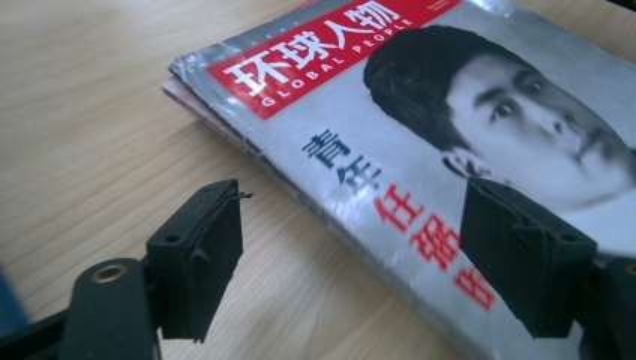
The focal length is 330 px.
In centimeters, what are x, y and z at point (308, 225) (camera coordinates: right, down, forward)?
(-0.5, 2.4, 16.6)

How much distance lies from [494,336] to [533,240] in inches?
2.52

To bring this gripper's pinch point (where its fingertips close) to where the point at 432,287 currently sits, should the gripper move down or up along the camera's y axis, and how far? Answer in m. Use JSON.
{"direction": "down", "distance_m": 0.034}

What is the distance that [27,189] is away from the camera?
0.535 feet

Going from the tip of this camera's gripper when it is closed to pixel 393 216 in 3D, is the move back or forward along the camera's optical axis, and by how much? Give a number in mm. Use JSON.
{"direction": "forward", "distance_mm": 23}

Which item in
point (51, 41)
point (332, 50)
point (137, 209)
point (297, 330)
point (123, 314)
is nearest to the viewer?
point (123, 314)

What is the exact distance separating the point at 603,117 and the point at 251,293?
0.718 feet

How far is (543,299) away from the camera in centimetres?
6.6

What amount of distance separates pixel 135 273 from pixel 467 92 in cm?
18.4

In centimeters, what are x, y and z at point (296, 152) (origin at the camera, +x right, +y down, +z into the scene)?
(-1.0, -1.2, 14.6)

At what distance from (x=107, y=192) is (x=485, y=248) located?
17.3 cm

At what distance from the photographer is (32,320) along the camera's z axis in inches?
5.20

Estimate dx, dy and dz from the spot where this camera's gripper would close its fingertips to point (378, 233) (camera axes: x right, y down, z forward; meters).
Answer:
(0.014, 0.015, 0.018)

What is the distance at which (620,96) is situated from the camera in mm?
199

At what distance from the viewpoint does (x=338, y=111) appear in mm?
162

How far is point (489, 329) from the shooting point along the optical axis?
0.374 feet

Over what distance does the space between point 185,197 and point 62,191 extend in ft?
0.203

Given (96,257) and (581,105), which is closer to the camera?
(96,257)

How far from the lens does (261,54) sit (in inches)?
7.03

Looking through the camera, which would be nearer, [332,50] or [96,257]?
[96,257]

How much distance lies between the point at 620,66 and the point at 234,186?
0.887ft

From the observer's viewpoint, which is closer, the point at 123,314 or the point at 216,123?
the point at 123,314

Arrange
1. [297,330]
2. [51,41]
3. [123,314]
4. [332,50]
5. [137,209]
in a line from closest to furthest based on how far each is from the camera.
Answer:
[123,314]
[297,330]
[137,209]
[332,50]
[51,41]

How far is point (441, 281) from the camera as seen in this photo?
0.124 metres

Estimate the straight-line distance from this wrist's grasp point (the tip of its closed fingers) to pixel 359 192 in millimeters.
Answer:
27

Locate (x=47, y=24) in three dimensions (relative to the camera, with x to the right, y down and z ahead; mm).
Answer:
(-200, -114, 238)

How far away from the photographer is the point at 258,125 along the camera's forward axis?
0.498 feet
